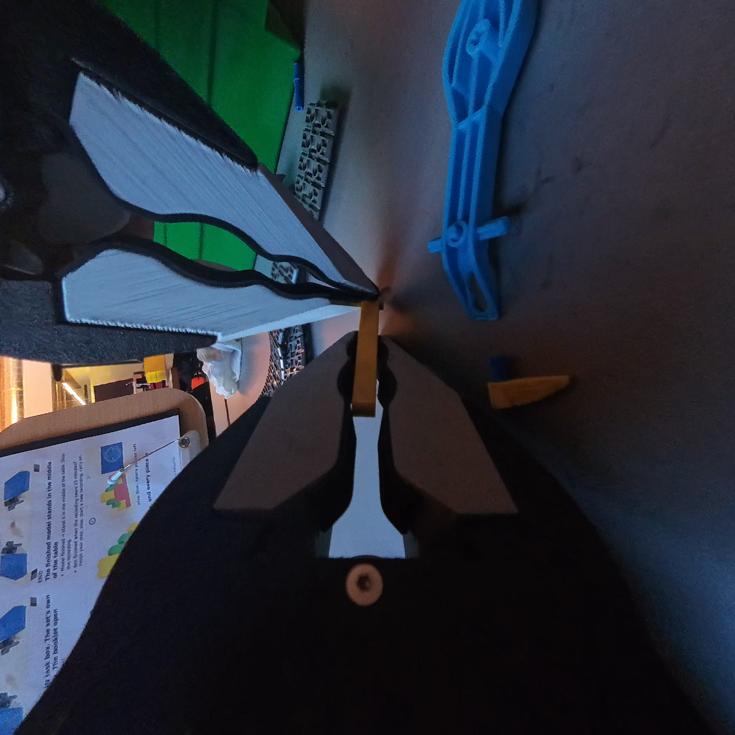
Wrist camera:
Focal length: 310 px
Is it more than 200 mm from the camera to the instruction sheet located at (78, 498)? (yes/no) yes
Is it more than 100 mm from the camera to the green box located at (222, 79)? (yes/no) yes
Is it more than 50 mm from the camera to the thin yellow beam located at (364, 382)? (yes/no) yes
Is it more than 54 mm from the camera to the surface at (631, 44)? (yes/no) yes
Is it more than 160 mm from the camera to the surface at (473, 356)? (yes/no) no
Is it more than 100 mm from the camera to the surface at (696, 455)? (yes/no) no
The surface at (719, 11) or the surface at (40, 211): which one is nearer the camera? Looks like the surface at (719, 11).
